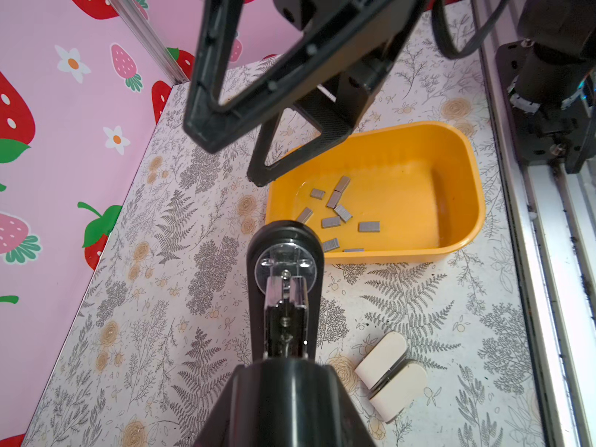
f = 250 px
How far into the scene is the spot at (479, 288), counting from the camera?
The spot at (479, 288) is at a depth of 0.291 meters.
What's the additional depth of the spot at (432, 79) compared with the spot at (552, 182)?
The additional distance from the camera to the spot at (432, 79), beyond the spot at (552, 182), is 0.118 meters.
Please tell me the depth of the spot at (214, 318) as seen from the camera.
Measured from the camera, the spot at (214, 318) is 0.375 meters away.
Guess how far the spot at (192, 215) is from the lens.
Looking through the camera, the spot at (192, 215) is about 0.481 meters away.
